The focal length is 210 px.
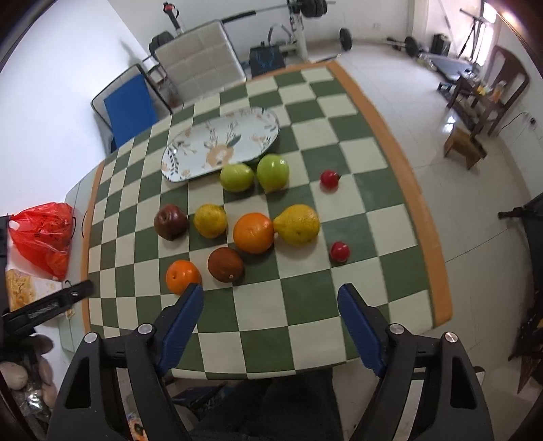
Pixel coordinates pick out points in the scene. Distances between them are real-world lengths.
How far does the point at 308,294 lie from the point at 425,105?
1.862 meters

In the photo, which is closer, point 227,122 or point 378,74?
point 227,122

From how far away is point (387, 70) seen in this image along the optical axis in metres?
1.324

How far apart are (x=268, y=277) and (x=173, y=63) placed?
119.6 cm

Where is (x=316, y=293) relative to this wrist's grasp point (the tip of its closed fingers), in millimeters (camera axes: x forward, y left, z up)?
(153, -65, -53)

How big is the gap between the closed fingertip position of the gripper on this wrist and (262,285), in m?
0.180

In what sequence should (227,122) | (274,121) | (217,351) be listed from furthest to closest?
(227,122), (274,121), (217,351)

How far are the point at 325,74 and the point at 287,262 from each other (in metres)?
0.481

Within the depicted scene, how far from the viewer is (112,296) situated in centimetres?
36.1

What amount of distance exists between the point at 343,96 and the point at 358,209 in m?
0.284

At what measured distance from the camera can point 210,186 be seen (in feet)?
1.236

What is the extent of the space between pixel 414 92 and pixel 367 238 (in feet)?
6.167

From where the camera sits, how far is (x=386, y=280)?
0.867 feet

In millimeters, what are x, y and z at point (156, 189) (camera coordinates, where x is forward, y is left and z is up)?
(413, 252, 91)

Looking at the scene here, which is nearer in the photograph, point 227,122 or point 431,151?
point 227,122

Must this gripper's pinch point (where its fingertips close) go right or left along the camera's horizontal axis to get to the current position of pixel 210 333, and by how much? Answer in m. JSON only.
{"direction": "left", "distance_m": 0.095}

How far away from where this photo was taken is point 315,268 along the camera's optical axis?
29.4 centimetres

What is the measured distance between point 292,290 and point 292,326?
0.178 feet

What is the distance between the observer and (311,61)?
1.518 meters

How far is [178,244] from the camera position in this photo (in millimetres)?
357

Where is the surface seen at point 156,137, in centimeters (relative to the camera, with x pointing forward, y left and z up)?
(48.0, 31.6, 25.9)

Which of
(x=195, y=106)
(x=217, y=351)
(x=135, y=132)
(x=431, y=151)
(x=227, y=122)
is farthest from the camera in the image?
(x=431, y=151)

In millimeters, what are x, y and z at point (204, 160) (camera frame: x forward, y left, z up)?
(393, 133, 141)

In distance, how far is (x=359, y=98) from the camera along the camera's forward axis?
14.61 inches

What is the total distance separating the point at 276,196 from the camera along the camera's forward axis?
340 mm

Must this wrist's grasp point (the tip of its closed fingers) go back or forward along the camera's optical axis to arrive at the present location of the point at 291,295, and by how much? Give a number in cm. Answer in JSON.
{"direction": "forward", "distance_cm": 16.0}

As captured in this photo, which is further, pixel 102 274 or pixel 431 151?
pixel 431 151
